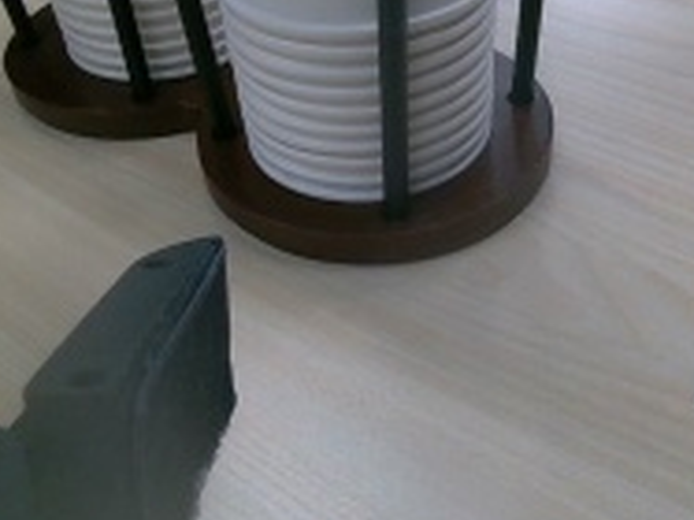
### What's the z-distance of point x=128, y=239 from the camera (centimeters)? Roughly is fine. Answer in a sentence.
The camera sees point x=128, y=239 at a depth of 23cm.

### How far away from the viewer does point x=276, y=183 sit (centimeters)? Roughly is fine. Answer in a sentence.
Point x=276, y=183 appears at a camera distance of 22cm.

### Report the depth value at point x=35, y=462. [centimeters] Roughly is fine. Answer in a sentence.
Along the camera's viewing axis, point x=35, y=462 is 7cm out.

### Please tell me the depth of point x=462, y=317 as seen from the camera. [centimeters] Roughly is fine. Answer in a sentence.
The distance from the camera to point x=462, y=317 is 20cm.

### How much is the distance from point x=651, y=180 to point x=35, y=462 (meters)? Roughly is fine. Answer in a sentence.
Point x=651, y=180 and point x=35, y=462 are 0.20m apart.

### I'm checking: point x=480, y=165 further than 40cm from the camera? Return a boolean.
False

